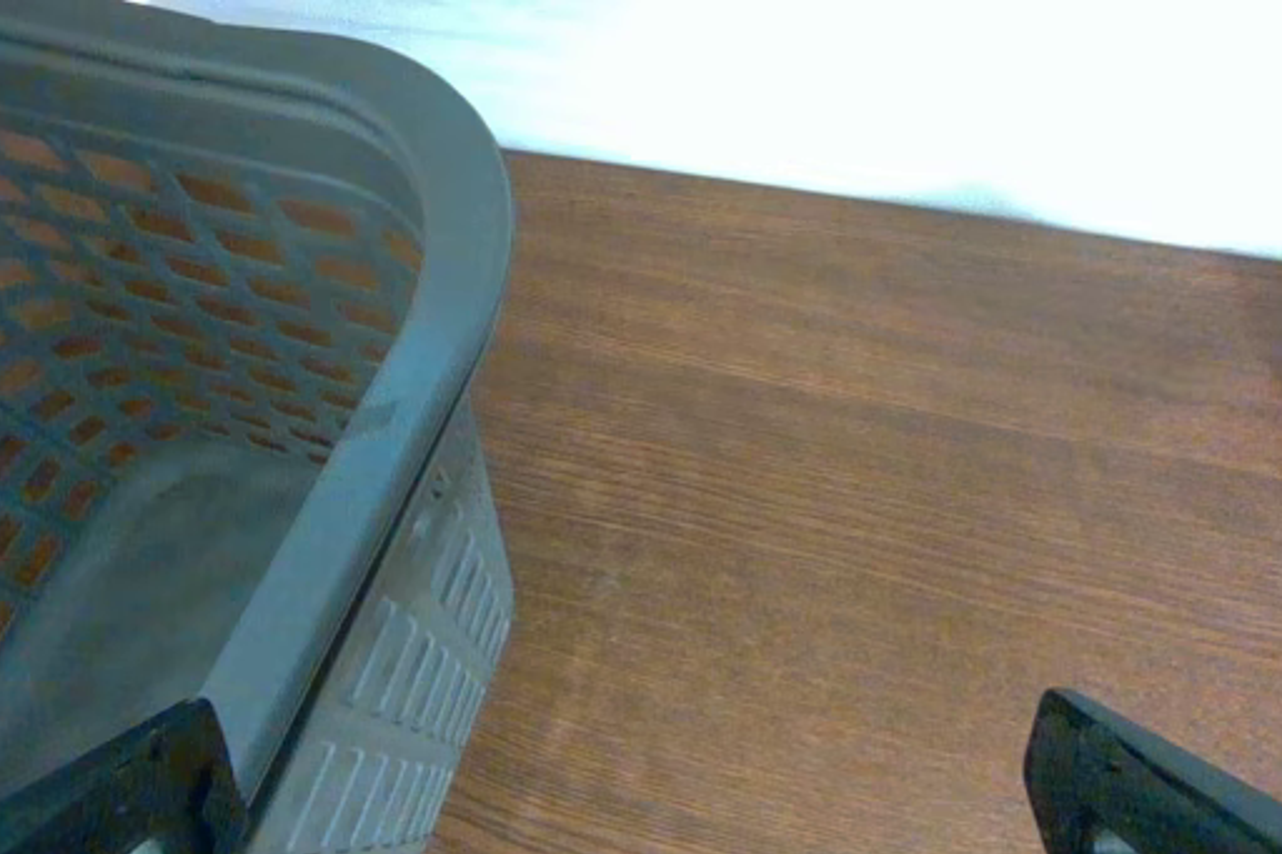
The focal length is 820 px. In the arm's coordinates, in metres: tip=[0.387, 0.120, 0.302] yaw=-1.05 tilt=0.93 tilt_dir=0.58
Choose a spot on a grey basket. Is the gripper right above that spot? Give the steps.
Grey basket: pixel (171, 214)
Going straight down, the gripper lands at: (678, 836)
Error right in the picture: about -0.159 m
Error up in the picture: about 0.179 m
Picture right, in the arm's axes = (cos(yaw), sin(yaw)) = (cos(-1.05), sin(-1.05)) = (0.498, -0.867)
Picture up, in the arm's axes = (-sin(yaw), cos(yaw)) = (0.867, 0.498)
Move = error right * picture right + error up * picture up = -0.159 * (0.498, -0.867) + 0.179 * (0.867, 0.498) = (0.076, 0.227) m
Target = tip + move = (0.387, 0.120) + (0.076, 0.227) = (0.463, 0.347) m
Length of the move = sqrt(0.076^2 + 0.227^2) = 0.239 m
Lined up (within 0.02 m)? 0.239 >= 0.02, so no
